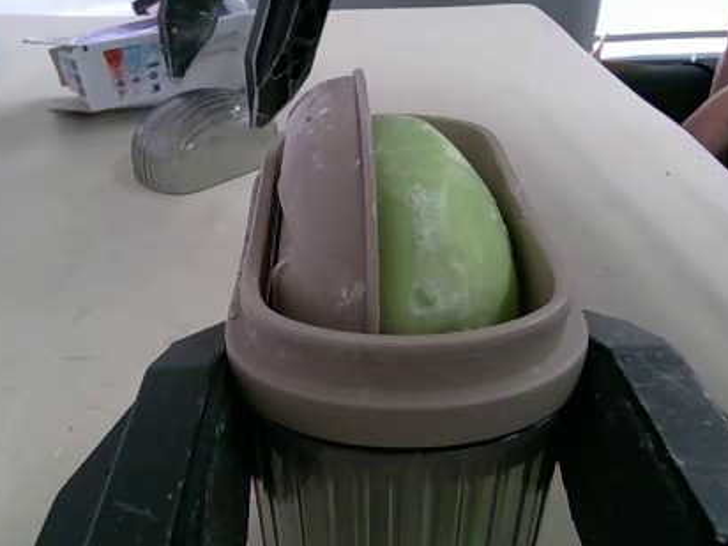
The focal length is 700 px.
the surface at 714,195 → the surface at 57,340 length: 9.7 inches
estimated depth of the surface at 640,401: 2.6 inches
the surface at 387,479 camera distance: 2.8 inches
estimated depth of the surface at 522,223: 3.4 inches
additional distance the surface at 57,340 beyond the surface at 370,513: 5.2 inches
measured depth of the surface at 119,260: 9.6 inches
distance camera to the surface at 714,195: 10.8 inches
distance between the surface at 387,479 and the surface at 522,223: 1.4 inches
